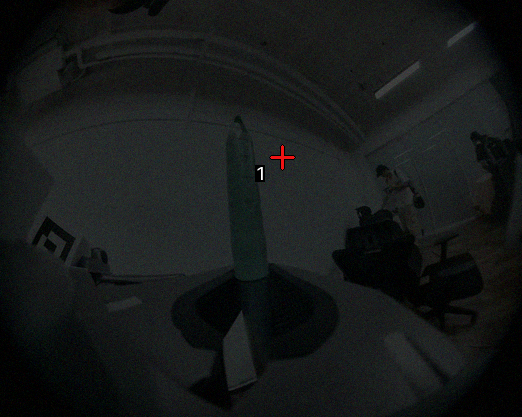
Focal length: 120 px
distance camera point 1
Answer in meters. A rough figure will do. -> 1.2
